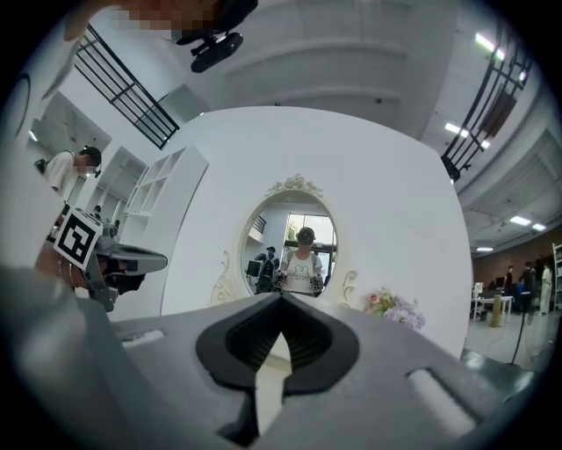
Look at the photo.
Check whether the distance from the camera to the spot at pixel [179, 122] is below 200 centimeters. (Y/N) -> N
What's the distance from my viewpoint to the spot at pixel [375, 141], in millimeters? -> It's about 702 millimeters away.
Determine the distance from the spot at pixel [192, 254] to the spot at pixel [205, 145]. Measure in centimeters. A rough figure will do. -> Roughly 128 centimeters.
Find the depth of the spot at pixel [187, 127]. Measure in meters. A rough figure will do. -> Close to 2.06 meters.
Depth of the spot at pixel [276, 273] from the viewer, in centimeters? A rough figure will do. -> Close to 59 centimeters.
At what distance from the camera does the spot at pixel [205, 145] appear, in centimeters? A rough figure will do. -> 129 centimeters or so.
